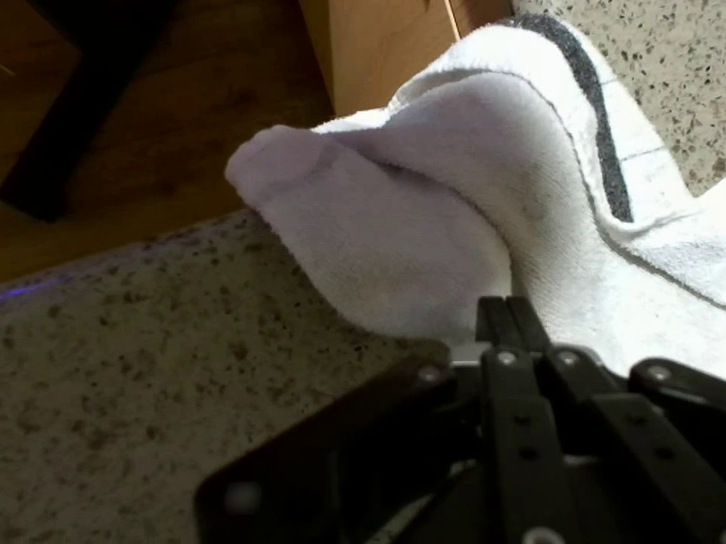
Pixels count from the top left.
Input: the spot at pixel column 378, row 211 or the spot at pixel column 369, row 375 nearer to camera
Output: the spot at pixel column 378, row 211
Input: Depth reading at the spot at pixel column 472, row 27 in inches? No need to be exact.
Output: 15 inches
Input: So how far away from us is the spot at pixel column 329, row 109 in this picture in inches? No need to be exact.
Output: 44 inches
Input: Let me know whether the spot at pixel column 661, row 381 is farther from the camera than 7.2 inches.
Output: no
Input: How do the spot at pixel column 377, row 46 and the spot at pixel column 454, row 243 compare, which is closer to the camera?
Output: the spot at pixel column 454, row 243
